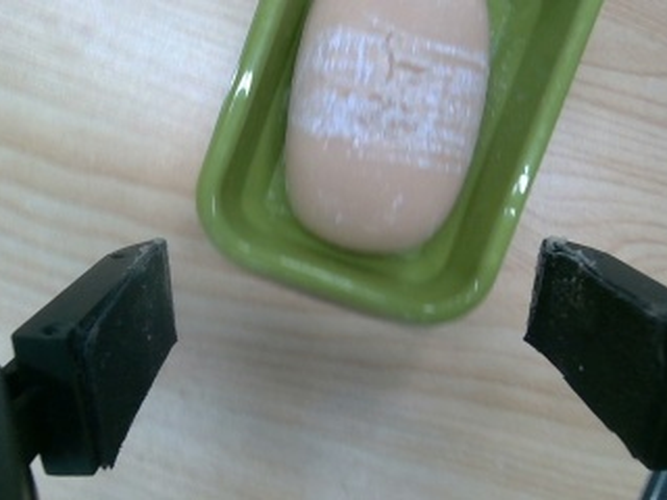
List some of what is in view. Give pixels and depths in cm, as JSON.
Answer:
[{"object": "pale pink oval bar", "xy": [386, 115], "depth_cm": 12.6}]

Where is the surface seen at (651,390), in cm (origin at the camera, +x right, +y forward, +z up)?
(4.9, 7.0, -2.2)

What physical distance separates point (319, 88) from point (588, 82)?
4.44 inches

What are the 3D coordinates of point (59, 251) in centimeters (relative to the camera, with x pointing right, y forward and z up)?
(-9.7, 15.7, 0.0)

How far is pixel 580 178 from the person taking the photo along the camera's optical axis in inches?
6.89

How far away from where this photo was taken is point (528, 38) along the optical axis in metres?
0.148

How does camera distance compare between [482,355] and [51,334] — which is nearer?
[51,334]

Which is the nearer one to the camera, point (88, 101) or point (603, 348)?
point (603, 348)

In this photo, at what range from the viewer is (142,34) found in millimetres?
152

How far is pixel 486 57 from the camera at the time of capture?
130mm

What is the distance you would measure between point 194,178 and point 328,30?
0.067 m

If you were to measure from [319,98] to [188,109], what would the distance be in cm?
5.5

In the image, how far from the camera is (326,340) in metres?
0.163

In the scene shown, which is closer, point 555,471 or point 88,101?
point 88,101

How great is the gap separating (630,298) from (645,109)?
140mm

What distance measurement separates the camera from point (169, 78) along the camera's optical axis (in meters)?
0.153

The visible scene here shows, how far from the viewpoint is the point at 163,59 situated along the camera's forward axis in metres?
0.153

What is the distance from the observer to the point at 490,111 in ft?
0.499
